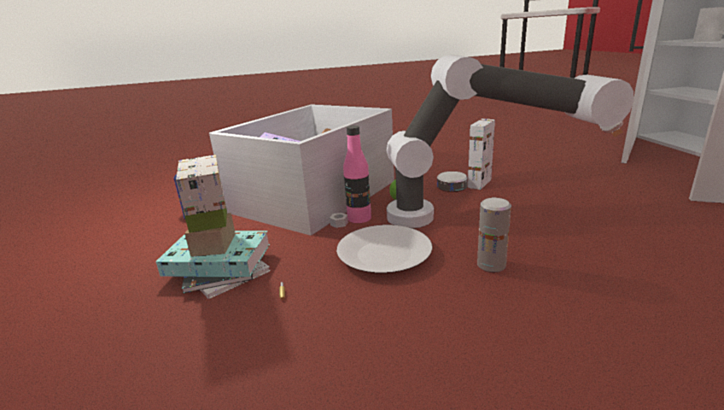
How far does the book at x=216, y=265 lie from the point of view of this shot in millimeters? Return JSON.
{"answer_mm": 773}
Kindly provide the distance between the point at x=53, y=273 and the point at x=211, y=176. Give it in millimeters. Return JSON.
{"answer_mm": 465}
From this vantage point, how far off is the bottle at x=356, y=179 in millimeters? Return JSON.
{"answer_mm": 963}
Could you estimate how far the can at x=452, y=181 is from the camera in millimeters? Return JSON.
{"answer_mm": 1136}
